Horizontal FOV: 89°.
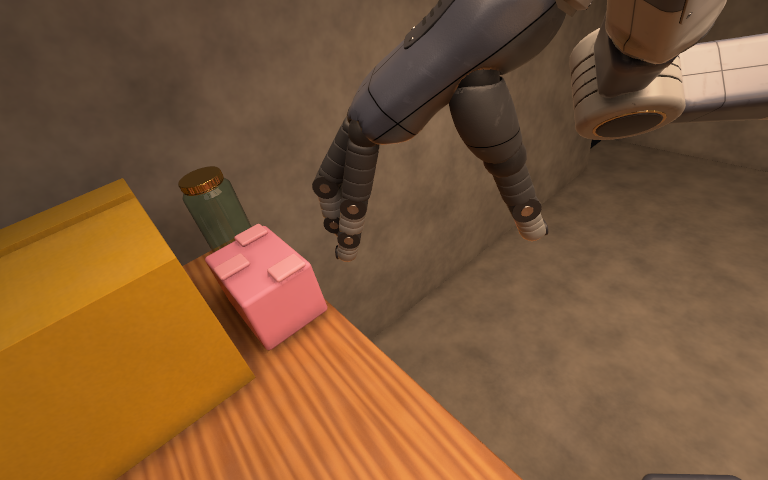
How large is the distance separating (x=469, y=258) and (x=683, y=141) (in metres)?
1.708

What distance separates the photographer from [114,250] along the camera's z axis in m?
0.542

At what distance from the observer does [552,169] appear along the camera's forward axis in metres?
2.353

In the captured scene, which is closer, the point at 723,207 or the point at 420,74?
the point at 420,74

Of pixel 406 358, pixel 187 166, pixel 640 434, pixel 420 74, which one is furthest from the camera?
pixel 406 358

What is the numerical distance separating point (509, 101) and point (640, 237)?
229.2cm

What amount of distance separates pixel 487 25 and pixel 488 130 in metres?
0.043

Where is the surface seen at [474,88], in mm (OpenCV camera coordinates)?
(40, -67, 173)

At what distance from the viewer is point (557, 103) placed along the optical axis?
2.100 m

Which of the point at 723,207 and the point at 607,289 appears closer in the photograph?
the point at 607,289

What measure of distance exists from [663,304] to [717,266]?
1.255ft

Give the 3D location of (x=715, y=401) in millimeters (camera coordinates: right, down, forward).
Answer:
(1168, 569, 1383)

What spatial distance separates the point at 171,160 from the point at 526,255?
1.742m

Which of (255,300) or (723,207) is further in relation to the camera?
(723,207)

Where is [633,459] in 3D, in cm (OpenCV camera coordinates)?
(81.9, 72.1, 129.0)

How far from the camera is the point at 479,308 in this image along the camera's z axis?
189.1cm

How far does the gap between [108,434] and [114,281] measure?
23.6 cm

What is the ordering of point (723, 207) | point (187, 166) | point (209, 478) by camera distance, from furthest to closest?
1. point (723, 207)
2. point (187, 166)
3. point (209, 478)

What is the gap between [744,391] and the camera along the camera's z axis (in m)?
1.392

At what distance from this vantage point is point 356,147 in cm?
19.9

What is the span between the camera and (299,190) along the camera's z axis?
129.0 centimetres

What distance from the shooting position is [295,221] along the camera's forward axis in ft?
4.354

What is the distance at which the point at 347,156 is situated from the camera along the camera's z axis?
204 millimetres
